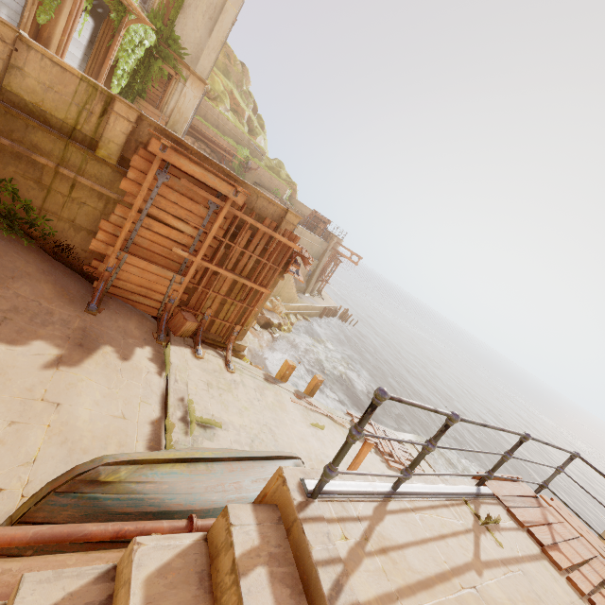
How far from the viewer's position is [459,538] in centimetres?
291

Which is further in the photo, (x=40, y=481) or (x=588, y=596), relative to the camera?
(x=40, y=481)

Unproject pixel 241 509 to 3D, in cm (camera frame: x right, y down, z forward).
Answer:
(-42, 142, 207)

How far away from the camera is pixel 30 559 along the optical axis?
8.96 ft

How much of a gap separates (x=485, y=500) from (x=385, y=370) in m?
31.8

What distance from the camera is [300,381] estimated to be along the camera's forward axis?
19453 millimetres

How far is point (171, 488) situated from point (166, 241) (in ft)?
22.2

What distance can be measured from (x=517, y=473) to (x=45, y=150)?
40354 millimetres

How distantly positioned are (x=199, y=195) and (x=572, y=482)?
54.5 meters

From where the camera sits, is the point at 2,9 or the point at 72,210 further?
the point at 2,9

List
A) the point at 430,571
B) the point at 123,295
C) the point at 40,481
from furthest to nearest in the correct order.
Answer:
the point at 123,295
the point at 40,481
the point at 430,571

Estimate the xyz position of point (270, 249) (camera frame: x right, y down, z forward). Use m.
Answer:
(-1.05, -1.78, 10.05)

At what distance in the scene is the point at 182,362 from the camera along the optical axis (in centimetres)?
859

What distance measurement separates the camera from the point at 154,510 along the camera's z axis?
3.99 metres

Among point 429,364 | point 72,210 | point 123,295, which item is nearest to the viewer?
point 72,210

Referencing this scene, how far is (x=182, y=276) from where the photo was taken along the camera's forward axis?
9.33 meters

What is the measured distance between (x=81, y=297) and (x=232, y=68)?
36.5 meters

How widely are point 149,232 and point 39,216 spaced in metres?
2.52

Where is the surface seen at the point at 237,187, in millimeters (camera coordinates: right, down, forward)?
(-1764, -3129, 8242)

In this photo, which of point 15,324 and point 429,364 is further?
point 429,364

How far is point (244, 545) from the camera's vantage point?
188cm

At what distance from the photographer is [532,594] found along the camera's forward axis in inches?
110

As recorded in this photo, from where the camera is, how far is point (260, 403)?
998 cm
